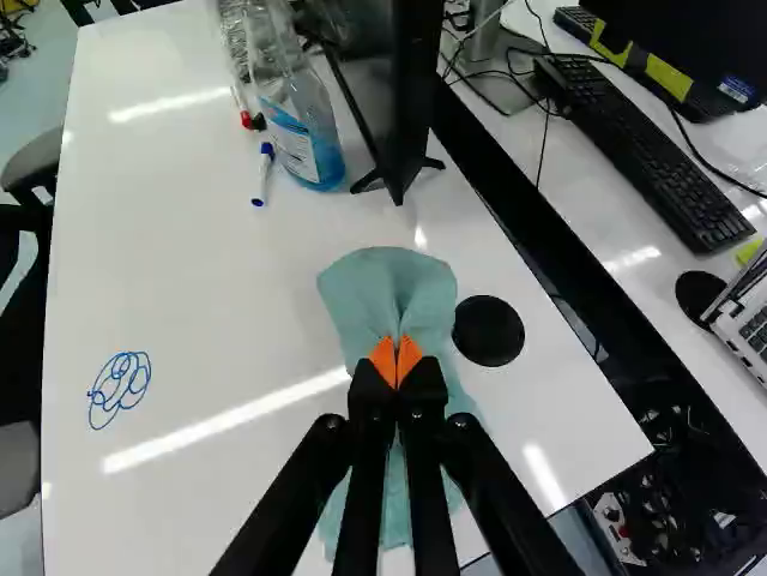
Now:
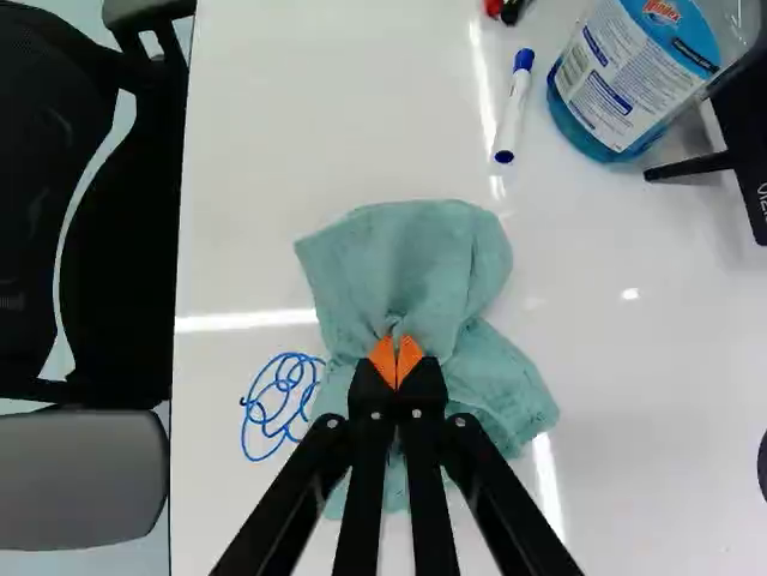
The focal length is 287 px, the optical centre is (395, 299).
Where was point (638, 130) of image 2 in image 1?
[313, 168]
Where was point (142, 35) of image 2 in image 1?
[34, 190]
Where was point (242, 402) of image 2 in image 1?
[89, 394]
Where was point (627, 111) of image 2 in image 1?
[300, 161]
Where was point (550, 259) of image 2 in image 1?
[293, 251]
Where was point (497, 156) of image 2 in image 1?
[253, 203]
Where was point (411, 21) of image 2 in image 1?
[198, 142]
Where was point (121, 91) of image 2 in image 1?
[22, 232]
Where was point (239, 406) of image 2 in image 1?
[86, 397]
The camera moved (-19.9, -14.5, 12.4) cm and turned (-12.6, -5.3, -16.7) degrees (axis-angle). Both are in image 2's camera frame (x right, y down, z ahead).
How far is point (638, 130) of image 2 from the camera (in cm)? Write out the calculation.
Match in image 1: (313, 168)
Lens distortion: small
With the camera's turn undone = (313, 168) rotated by (12.6, 5.3, 16.7) degrees = (387, 68)
Shift in x = 387 − 638 = -251 px
Pixels from centre = 387 − 395 = -8 px
Depth = (focal length × move right − pixels from centre × move ahead) ÷ shift = (287 × (-19.9) − (-8) × 12.4) ÷ (-251) = (-5711.3 − (-99.2)) ÷ (-251) = -5612.1 ÷ (-251) = 22.4 cm
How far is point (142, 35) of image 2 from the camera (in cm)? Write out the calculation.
Match in image 1: (34, 190)
Lens distortion: too large to triangulate
Estimated depth ≈ 45.6 cm
